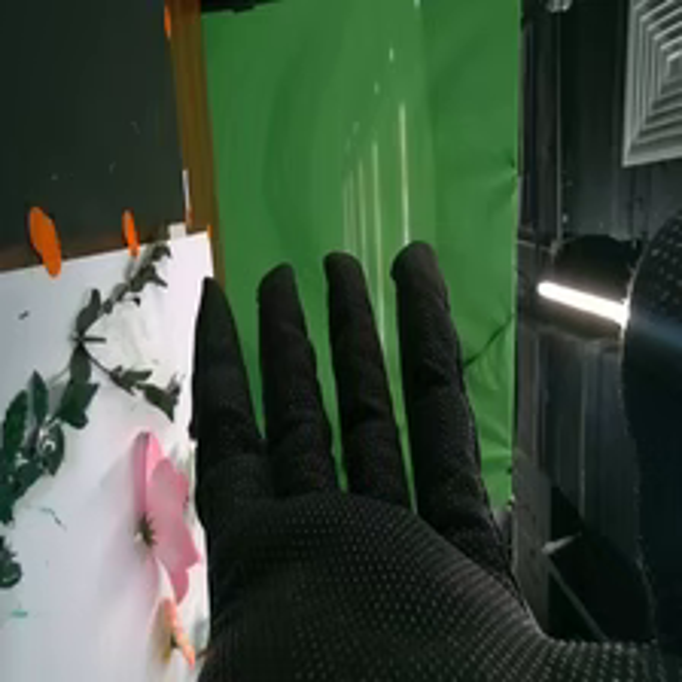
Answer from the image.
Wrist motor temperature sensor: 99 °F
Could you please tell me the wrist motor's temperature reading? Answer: The wrist motor's temperature reading is 99 °F.
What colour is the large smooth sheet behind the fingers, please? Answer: Bright green
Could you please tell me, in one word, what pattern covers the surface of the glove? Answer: Dots
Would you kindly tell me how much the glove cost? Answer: I'm sorry, but I can't tell the glove's price from a photo.
What's the depth to the pink flower near (159, 516), in cm? Reply in plain English. Answer: 24.1 cm or so.
Can you see whether the leafy stem near (77, 400) or the spot near (175, 631) is farther from the camera? Reply in plain English. Answer: The more distant is the spot near (175, 631).
